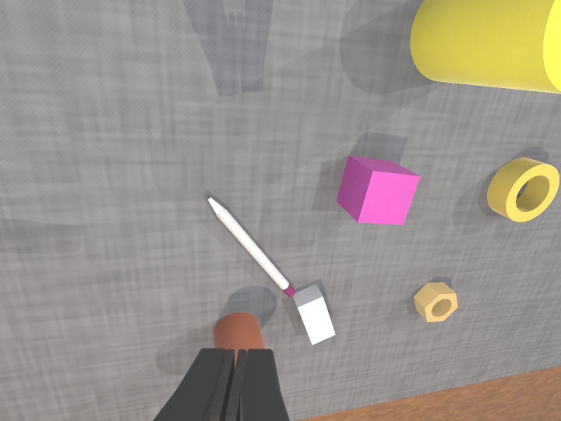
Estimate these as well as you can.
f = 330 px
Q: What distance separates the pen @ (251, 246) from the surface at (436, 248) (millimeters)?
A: 169 mm.
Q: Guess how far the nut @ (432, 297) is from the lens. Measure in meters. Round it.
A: 0.29 m.
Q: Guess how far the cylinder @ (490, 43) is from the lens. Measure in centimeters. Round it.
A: 15 cm.
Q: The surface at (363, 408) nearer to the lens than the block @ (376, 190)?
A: No.
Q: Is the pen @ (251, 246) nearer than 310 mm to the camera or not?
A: Yes.
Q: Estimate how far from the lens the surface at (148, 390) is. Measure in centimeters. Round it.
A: 28 cm.
